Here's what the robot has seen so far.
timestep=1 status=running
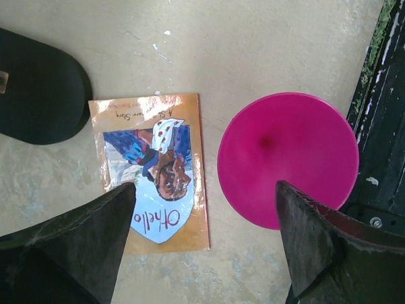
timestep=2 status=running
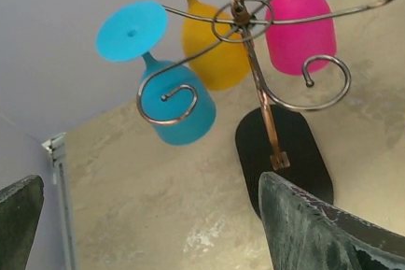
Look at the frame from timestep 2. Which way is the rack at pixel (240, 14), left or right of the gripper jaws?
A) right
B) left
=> A
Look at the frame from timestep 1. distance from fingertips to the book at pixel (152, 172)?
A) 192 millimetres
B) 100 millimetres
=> A
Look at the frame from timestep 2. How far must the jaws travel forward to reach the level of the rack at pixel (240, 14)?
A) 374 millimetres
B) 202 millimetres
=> B
